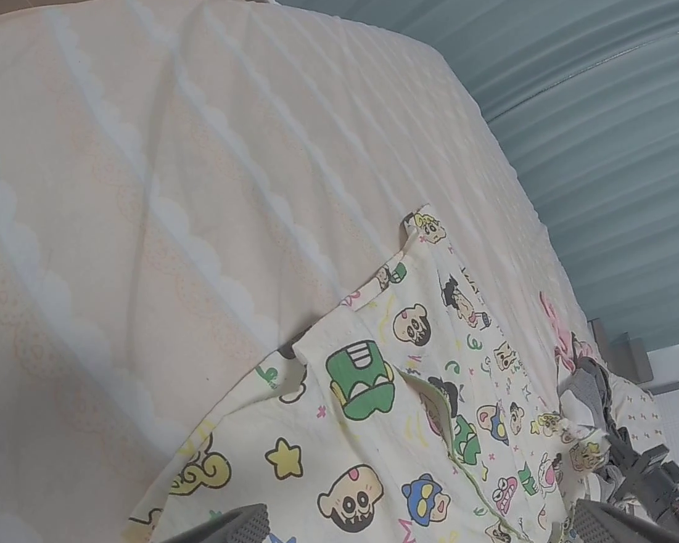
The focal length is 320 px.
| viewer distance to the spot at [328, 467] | 16.2 cm |
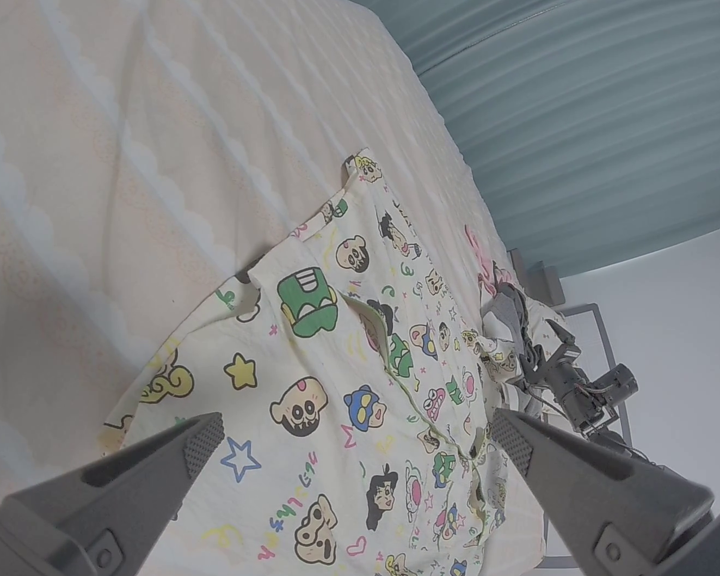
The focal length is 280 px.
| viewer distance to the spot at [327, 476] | 18.0 cm |
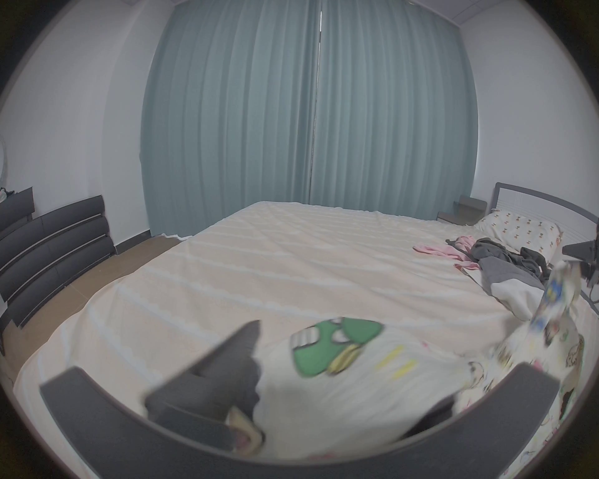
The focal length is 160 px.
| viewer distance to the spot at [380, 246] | 44.6 cm |
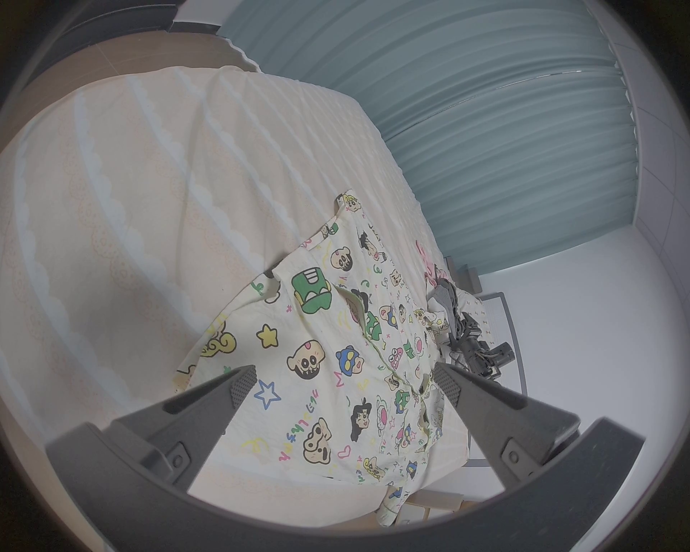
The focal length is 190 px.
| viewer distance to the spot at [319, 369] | 18.9 cm |
